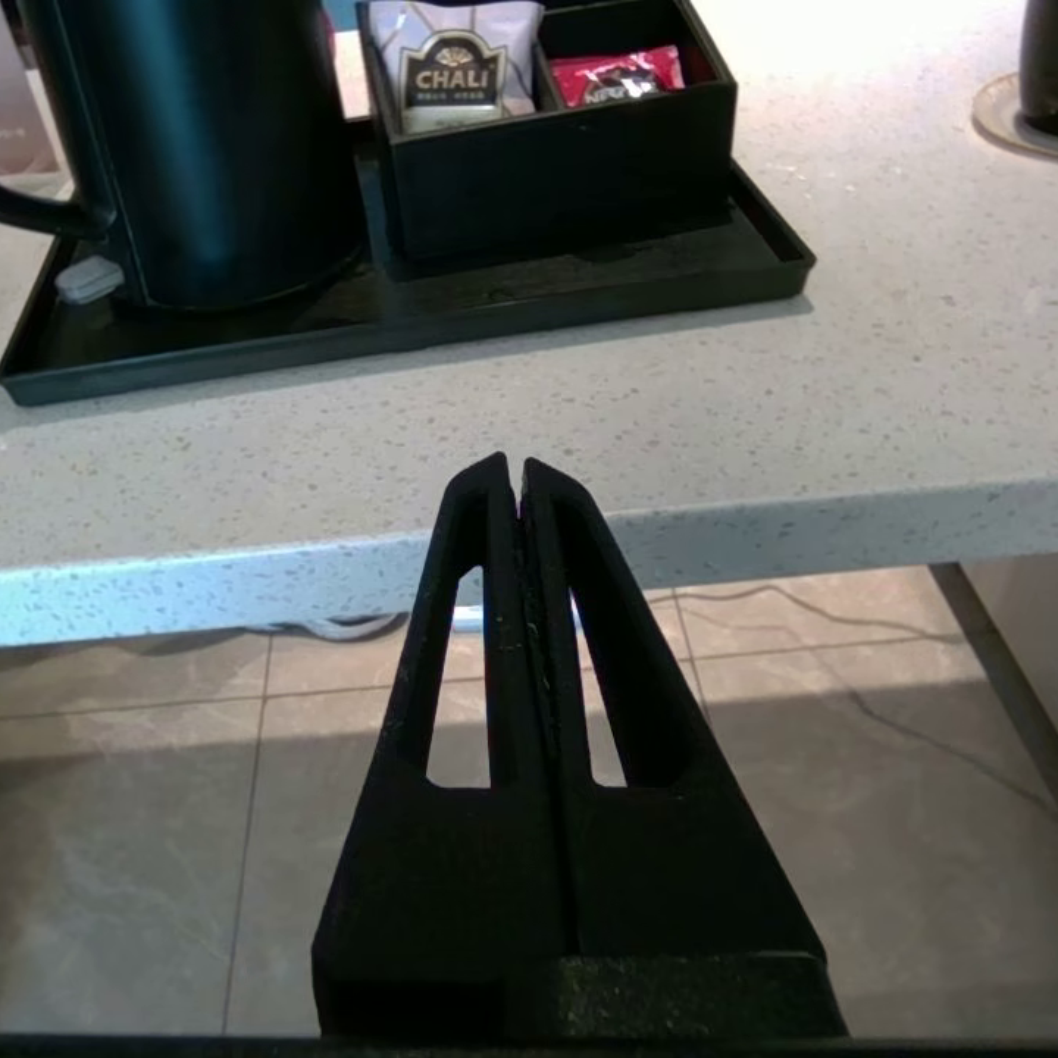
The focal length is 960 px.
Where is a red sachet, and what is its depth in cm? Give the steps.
Pixel: (644, 71)
Endpoints: (558, 85), (680, 65)
Size in the image = √((680 - 558)² + (85 - 65)²) = 124 px
Real size ≈ 6.3 cm
Depth = focal length × real size / size in the image = 960 × 6.3 / 124 = 48.8 cm
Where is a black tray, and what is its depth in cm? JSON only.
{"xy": [722, 259], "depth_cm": 45.5}
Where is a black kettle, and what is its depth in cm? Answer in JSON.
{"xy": [193, 93], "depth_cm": 40.4}
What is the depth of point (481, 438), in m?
0.382
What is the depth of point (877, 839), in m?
1.170
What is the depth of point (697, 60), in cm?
48.3
